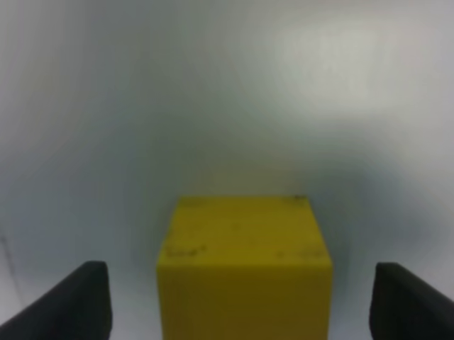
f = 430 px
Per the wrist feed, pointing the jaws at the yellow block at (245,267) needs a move up.
